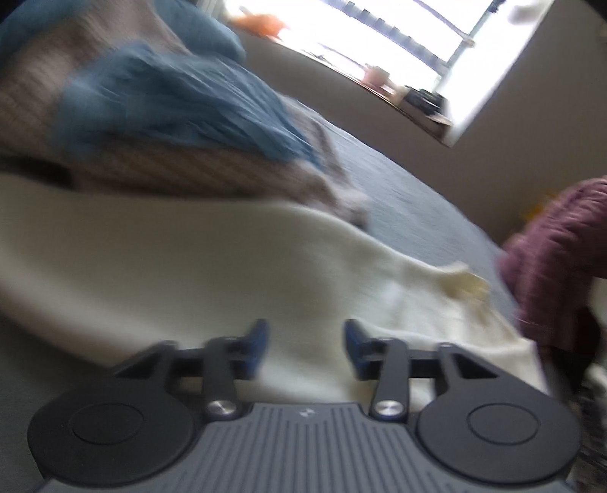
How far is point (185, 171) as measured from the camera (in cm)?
20.6

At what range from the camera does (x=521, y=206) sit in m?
1.383

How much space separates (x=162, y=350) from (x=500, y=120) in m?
1.755

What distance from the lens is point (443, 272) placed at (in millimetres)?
376

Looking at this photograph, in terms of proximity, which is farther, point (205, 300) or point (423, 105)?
point (423, 105)

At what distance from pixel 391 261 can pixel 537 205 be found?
1.753 metres

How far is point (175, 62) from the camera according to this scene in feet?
0.690

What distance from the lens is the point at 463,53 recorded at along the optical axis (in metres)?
1.454

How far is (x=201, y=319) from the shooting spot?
0.587 ft

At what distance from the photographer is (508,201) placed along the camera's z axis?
139.3cm

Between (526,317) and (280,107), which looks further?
(526,317)

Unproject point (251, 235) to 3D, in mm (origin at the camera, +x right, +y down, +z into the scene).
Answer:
(-41, -17, 210)

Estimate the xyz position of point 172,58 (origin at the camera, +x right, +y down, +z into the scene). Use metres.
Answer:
(-0.142, -0.210, 0.221)

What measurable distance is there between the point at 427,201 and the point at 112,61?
0.734 m

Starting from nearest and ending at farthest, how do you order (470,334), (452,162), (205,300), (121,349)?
(121,349) → (205,300) → (470,334) → (452,162)

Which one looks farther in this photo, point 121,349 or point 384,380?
point 121,349

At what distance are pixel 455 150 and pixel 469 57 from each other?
3.011ft

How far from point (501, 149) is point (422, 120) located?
1.647ft

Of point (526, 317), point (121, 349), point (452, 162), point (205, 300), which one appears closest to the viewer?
point (121, 349)

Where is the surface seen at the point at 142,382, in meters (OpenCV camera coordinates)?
(-0.045, 0.034, 0.064)

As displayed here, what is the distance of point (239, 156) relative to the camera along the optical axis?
218 millimetres

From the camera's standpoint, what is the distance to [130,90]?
0.606 feet

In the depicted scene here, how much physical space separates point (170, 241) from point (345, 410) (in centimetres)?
18.5
